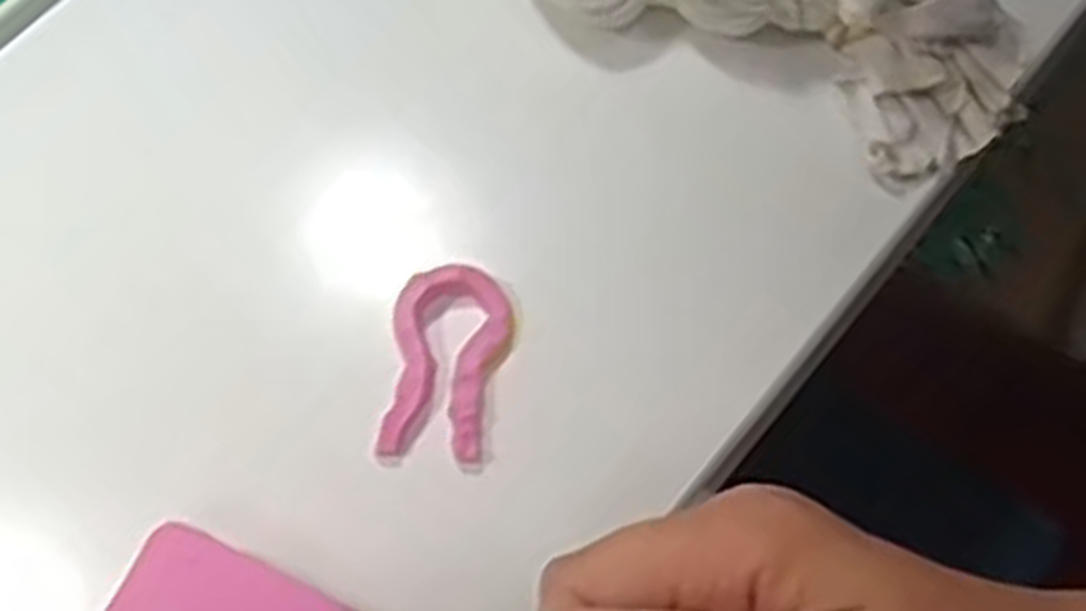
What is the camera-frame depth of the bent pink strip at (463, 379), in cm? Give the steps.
Opposite edges: (482, 269), (455, 463)
Actual size parallel to the image plane ≈ 5.5 cm
Size in the image = sqrt((482 - 455)^2 + (463 - 269)^2) = 196 px
Focal length ≈ 1280 px
Distance from the camera = focal length * actual size / size in the image = 1280 * 5.5 / 196 = 35.9 cm
